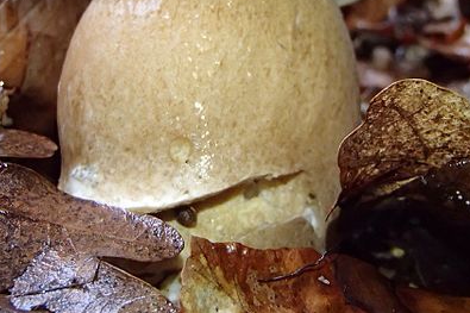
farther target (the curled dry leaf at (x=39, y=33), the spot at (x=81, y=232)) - The curled dry leaf at (x=39, y=33)
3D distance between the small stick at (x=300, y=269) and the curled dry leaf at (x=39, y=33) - 10.7 centimeters
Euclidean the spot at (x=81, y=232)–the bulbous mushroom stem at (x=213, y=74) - 5.2 centimeters
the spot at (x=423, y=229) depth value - 25.1 centimeters
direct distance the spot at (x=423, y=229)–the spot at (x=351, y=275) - 3.9 centimeters
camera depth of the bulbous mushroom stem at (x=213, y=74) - 24.4 centimeters
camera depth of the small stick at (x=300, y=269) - 21.3 centimeters
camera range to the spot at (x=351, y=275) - 21.9 centimeters
